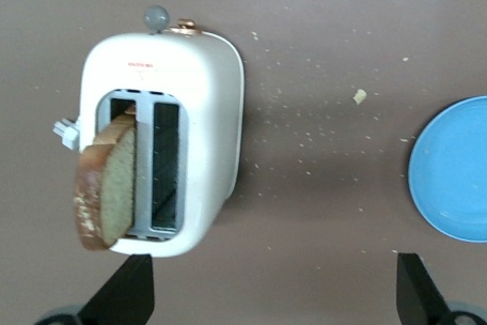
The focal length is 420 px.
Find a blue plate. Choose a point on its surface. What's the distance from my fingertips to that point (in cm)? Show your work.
Where the fingertips would meet: pixel (276, 262), depth ≈ 16.4 cm
Blue plate: pixel (486, 168), depth ≈ 54.8 cm
Forward = object depth - fingertip depth = 54.8 - 16.4 = 38.4 cm
Right of the fingertips ≈ 25.5 cm
Down from the fingertips ≈ 2.1 cm
Distance = √(forward² + right² + down²) = √(38.4² + 25.5² + 2.1²) = 46.1 cm
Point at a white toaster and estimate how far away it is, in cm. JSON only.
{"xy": [209, 113], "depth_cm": 39.2}
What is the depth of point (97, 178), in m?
0.33
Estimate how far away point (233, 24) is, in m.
0.53
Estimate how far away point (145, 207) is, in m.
0.41
